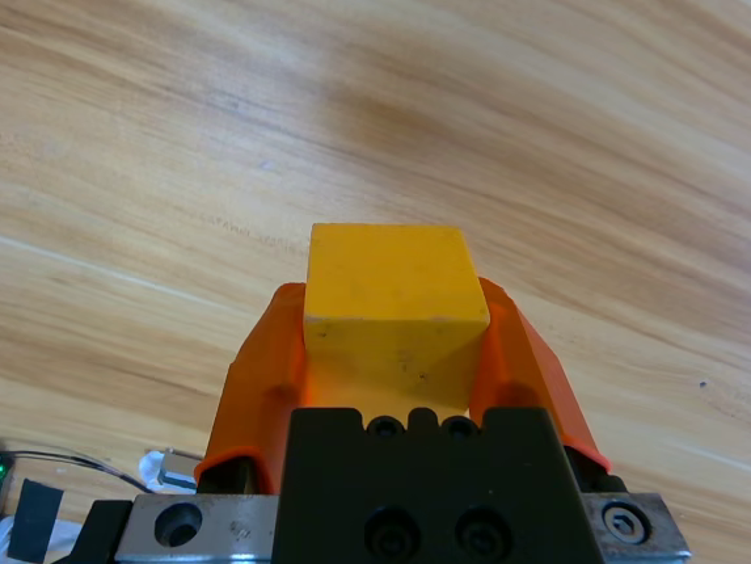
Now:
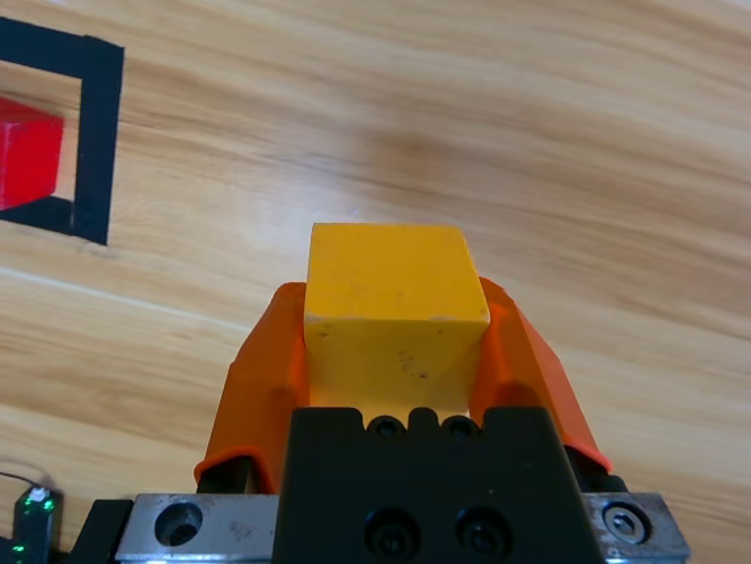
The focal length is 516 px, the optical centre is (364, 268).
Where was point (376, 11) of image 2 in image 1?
out of view
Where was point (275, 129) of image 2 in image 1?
[176, 55]
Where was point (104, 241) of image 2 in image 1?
out of view
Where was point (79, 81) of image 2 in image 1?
out of view
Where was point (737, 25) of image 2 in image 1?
[718, 12]
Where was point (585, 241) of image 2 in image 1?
[515, 227]
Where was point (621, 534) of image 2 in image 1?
on the gripper
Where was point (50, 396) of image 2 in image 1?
out of view
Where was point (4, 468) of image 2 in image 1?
out of view
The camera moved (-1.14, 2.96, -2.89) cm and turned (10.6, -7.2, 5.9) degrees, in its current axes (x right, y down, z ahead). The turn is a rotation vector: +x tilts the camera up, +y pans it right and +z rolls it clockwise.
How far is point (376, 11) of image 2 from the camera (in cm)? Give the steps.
Same point in image 1: out of view, so can't triangulate
Depth by eye ≈ 23.4 cm
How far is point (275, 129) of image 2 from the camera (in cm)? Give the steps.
Same point in image 1: (176, 55)
Lens distortion: small
Without the rotation = (176, 55) rotated by (-10.6, 7.2, -5.9) degrees = (240, 181)
Disparity in y = 181 - 129 = 52 px
Pixels from centre = 181 - 268 = -87 px
Depth = (focal length × move down - pixels from centre × move ahead) / disparity = (516 × 2.96 - (-87) × (-2.89)) / 52 = (1527.36 - 251.43) / 52 = 1275.93 / 52 = 24.5 cm
